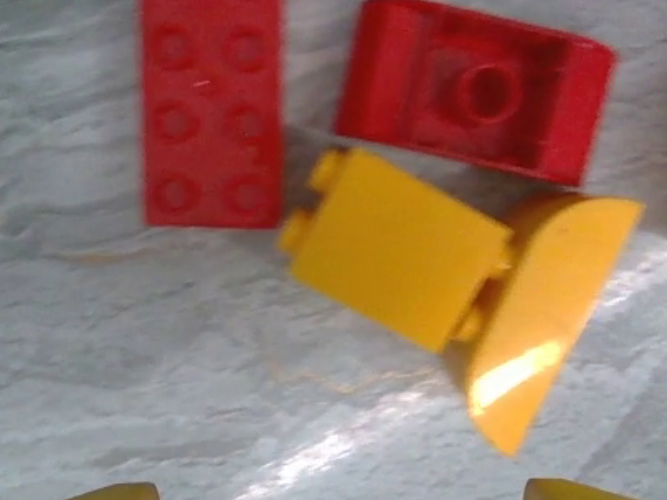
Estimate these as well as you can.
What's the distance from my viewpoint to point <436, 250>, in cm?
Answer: around 14.0 centimetres
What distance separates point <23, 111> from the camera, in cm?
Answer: around 16.3 centimetres
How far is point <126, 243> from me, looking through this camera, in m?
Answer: around 0.169 metres
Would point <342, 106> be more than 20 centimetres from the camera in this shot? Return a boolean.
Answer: false
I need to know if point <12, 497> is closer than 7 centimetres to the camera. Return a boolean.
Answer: false
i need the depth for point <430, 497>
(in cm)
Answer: around 18.2 centimetres
